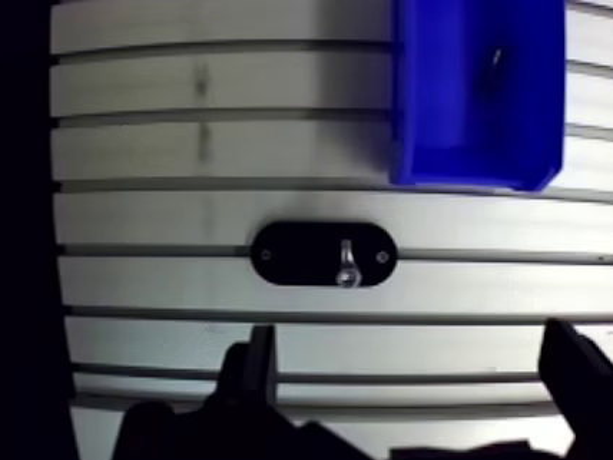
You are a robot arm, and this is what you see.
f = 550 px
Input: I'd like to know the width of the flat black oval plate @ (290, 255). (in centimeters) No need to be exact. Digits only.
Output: 5
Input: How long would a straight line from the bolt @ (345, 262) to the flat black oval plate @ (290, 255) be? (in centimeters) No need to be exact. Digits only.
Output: 4
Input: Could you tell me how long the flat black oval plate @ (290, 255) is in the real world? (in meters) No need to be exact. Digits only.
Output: 0.11
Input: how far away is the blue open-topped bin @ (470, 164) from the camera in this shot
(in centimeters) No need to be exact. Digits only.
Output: 36
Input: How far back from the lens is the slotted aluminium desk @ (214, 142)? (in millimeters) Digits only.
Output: 381
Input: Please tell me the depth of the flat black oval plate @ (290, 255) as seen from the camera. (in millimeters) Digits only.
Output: 385
